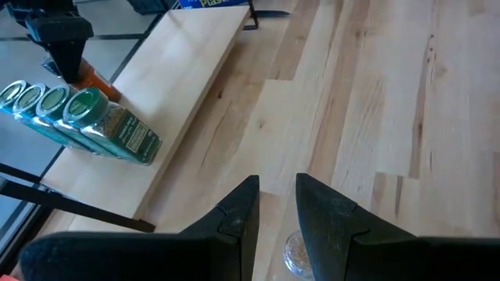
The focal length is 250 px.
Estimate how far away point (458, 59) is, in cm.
32.6
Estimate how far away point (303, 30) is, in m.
0.442
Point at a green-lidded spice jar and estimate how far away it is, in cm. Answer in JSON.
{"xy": [25, 104], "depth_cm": 28.9}
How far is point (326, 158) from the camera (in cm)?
31.2
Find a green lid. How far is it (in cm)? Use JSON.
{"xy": [86, 108], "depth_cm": 25.0}
